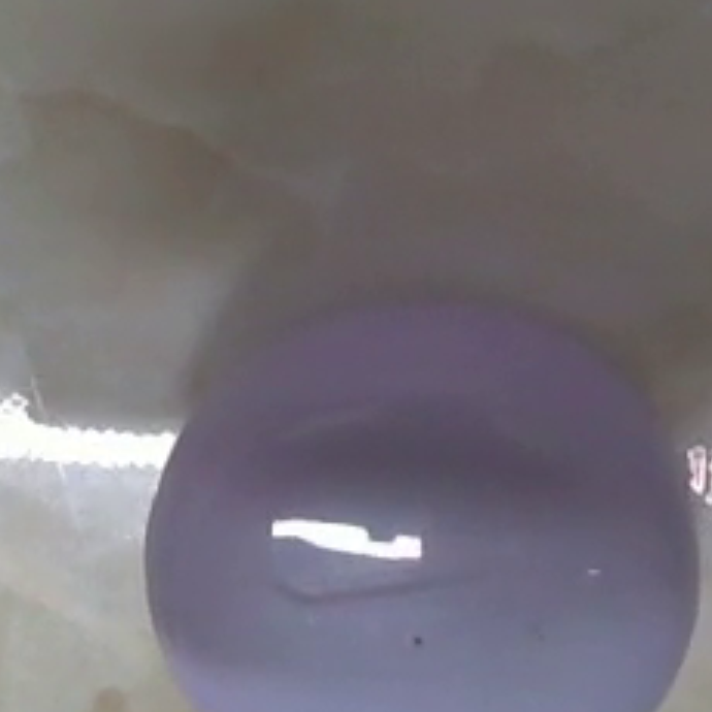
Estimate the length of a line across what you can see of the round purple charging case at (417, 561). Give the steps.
Real size: about 4.7 cm
Opposite edges: (147, 561), (694, 561)
Size in the image = 694 - 147 = 547 px
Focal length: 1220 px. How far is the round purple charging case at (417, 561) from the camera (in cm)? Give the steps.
Depth = focal length * real size / size in the image = 1220 * 4.7 / 547 = 10.5 cm
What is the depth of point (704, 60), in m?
0.107
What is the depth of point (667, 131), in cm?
10.9
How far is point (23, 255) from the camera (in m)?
0.113
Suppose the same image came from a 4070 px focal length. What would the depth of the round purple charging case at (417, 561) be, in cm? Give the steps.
Depth = focal length * real size / size in the image = 4070 * 4.7 / 547 = 35.0 cm
